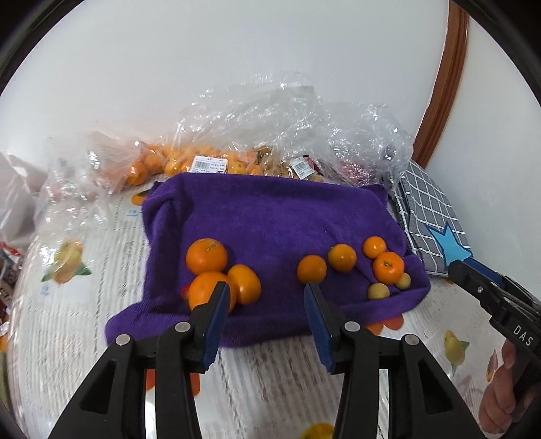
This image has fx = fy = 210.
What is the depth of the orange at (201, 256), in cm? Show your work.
Real span ~ 4.1 cm
Opposite edges: (185, 259), (227, 252)
Apparent span = sqrt((227 - 185)**2 + (259 - 252)**2) = 43 px
Depth = focal length * real span / apparent span = 210 * 4.1 / 43 = 20.0 cm
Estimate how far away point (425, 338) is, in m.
0.190
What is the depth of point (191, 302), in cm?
15.0
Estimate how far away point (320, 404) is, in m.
0.137
